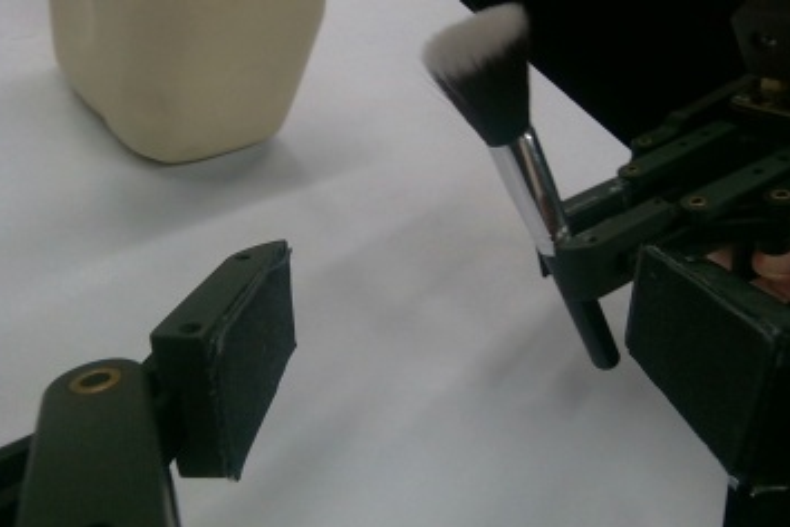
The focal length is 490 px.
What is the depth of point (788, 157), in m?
0.163
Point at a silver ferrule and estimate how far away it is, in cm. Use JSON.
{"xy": [523, 168], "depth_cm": 14.4}
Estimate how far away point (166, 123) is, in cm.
18.7
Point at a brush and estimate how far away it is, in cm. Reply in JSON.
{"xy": [476, 54], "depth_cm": 12.5}
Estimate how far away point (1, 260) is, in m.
0.159
